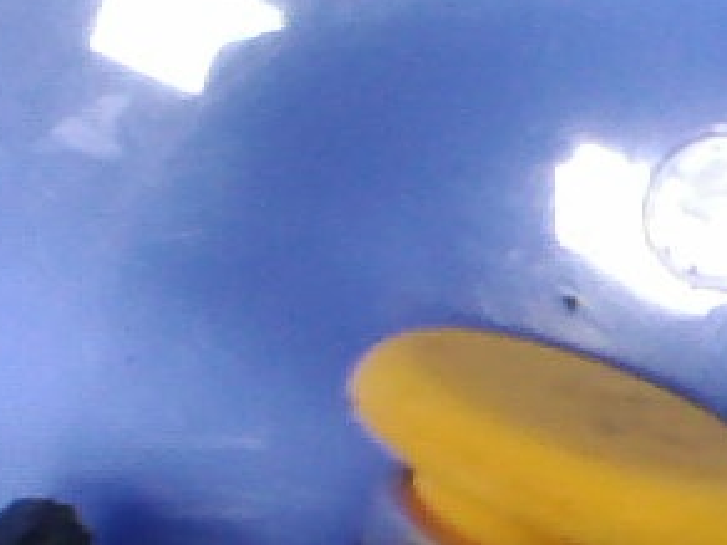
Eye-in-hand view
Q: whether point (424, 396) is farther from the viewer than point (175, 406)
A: No.
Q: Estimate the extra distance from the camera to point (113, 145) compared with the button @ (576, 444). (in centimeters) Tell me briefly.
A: Something like 2.5 centimetres.
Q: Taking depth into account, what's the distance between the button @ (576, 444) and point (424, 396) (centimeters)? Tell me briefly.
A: Straight line: 1.4 centimetres.
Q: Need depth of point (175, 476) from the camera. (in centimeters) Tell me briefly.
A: The camera is 12.8 centimetres from point (175, 476).
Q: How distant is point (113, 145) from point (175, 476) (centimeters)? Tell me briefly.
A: About 3.5 centimetres apart.
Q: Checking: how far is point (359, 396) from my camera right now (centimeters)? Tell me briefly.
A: Maybe 11.1 centimetres.
